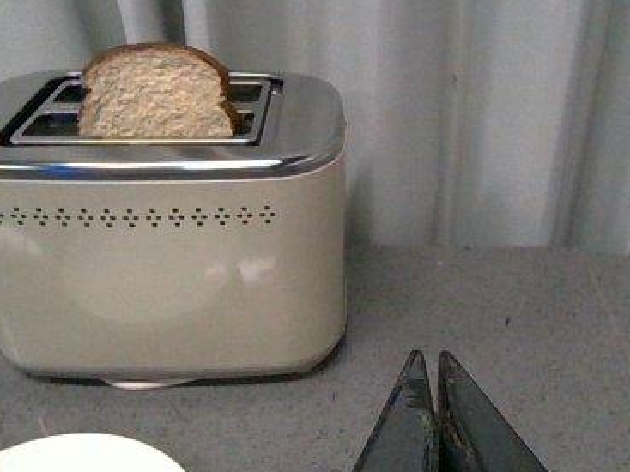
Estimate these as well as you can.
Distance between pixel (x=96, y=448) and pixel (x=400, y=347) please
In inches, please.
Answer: roughly 8.8 inches
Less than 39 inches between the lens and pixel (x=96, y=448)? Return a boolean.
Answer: true
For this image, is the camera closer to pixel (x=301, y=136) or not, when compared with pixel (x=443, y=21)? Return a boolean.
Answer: true
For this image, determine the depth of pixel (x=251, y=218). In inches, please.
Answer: roughly 16.2 inches
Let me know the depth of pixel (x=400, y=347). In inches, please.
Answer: roughly 20.6 inches
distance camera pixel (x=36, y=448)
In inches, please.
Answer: roughly 17.0 inches
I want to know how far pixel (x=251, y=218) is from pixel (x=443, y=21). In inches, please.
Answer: roughly 11.2 inches
